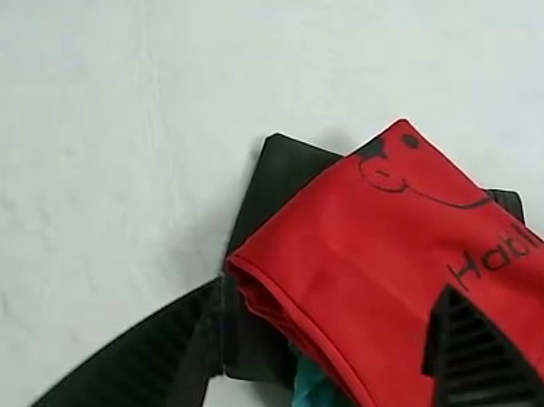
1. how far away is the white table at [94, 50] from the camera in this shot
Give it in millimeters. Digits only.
387
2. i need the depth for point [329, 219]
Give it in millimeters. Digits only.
301
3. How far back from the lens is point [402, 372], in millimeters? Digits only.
283
